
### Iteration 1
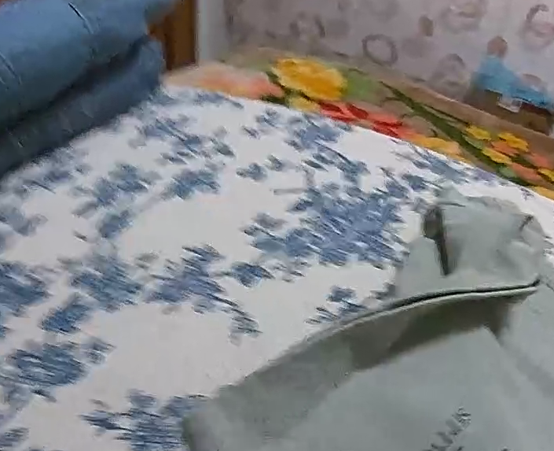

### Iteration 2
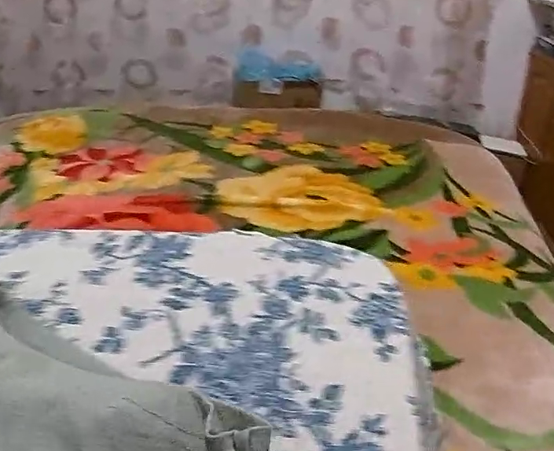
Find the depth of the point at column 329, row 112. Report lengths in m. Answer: ~1.397 meters
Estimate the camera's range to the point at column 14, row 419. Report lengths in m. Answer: ~0.177 meters
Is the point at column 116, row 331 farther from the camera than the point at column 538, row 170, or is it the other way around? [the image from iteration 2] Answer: The point at column 538, row 170
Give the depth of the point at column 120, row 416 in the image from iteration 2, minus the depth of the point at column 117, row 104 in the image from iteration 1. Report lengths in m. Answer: -0.156 meters
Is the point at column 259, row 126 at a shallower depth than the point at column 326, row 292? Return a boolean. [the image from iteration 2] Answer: False
